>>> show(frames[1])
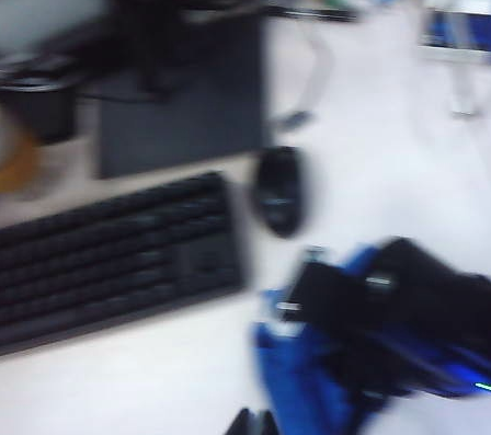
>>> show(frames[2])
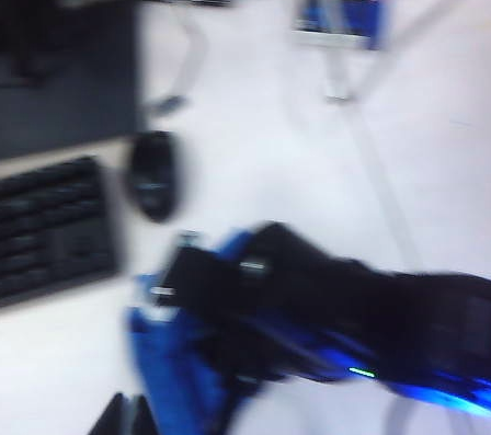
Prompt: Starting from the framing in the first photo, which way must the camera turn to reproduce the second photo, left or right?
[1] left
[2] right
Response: [2]

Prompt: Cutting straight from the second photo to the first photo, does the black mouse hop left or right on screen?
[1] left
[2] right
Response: [2]

